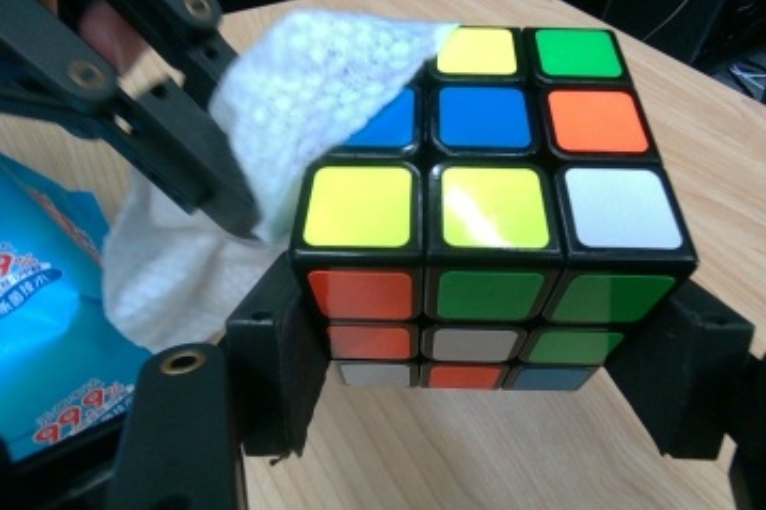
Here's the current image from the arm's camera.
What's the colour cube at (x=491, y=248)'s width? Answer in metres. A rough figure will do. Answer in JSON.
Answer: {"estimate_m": 0.05}
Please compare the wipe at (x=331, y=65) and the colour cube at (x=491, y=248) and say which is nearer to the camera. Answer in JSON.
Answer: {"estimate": "colour cube"}
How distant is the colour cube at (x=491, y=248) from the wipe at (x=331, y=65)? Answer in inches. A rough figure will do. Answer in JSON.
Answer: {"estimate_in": 2}
